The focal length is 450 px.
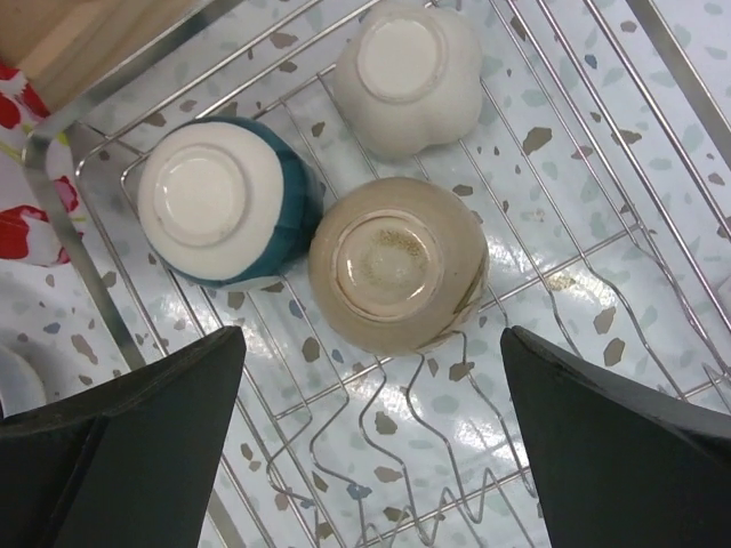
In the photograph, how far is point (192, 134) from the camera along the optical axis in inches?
10.09

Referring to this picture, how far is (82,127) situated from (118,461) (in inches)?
14.60

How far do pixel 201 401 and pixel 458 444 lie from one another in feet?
0.833

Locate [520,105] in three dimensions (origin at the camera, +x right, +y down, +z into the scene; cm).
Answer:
(10.1, -12.2, 31.1)

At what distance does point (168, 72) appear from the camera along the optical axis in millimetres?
345

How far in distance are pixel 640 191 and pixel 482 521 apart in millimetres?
259

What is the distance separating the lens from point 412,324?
0.789 feet

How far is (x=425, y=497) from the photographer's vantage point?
33.2 cm

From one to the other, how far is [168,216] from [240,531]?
0.257 meters

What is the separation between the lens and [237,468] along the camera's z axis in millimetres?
352

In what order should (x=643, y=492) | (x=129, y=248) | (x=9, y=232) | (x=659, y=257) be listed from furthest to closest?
(x=129, y=248) → (x=659, y=257) → (x=9, y=232) → (x=643, y=492)

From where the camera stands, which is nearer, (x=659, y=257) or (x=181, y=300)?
(x=659, y=257)

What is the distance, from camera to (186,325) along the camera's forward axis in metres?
0.352

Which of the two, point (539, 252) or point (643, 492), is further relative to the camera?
point (539, 252)

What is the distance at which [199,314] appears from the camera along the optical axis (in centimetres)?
35.0

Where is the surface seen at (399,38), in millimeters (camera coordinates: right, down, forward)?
(14, -139, 256)

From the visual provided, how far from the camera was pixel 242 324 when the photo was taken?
34.6 cm

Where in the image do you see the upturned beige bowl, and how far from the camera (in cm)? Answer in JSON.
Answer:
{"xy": [396, 264], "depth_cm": 23.7}
